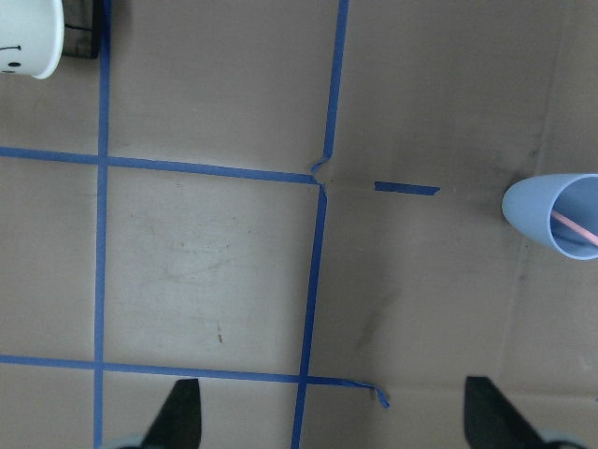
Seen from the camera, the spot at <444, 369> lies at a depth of 52.4 cm.
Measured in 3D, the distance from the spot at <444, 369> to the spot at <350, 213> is 22.5 cm.
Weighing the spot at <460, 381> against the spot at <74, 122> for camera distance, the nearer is the spot at <74, 122>.
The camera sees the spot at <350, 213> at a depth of 48.5 cm.
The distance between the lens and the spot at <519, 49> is 46.2 cm.
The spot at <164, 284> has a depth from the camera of 49.0 cm.
